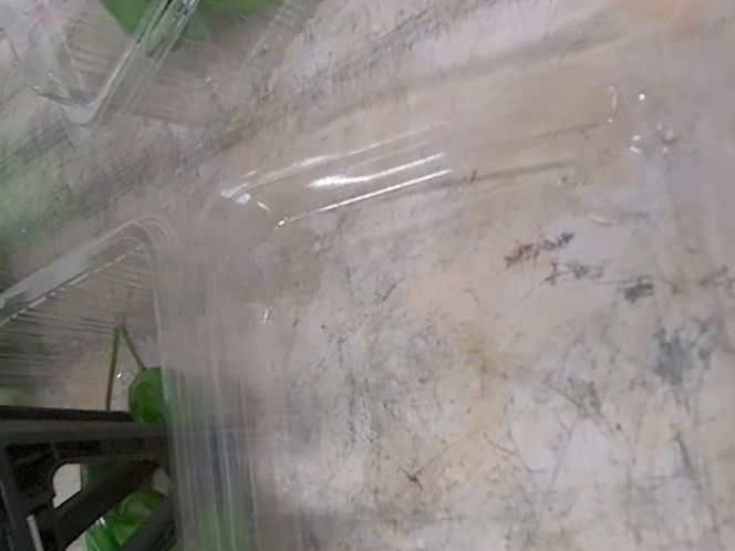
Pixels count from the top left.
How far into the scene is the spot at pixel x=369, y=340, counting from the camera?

Approximately 0.23 metres.

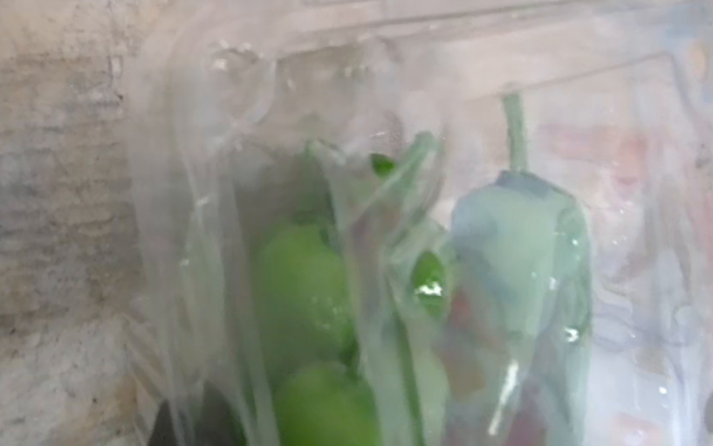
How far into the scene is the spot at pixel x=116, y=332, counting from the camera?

Approximately 0.13 metres.

